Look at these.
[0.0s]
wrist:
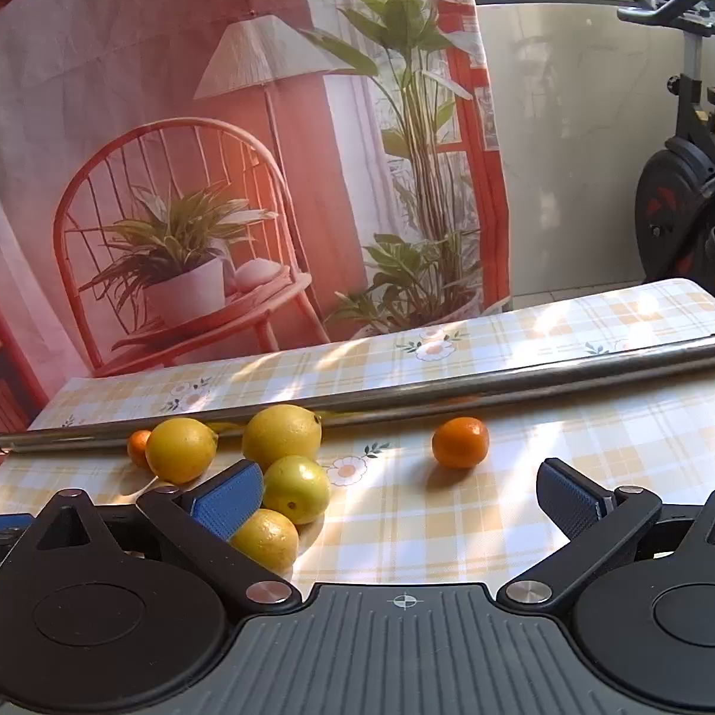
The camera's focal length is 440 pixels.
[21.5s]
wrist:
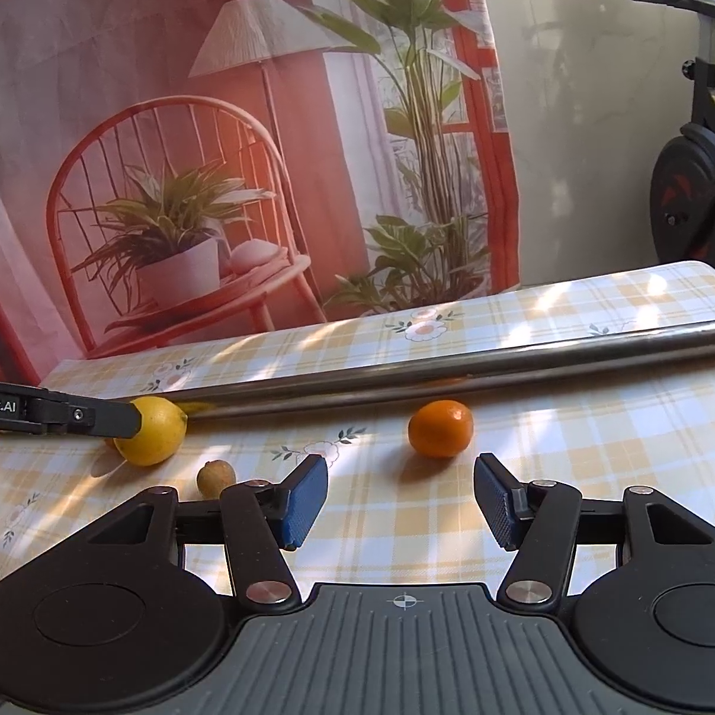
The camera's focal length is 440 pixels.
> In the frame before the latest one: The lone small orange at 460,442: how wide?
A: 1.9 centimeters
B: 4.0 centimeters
B
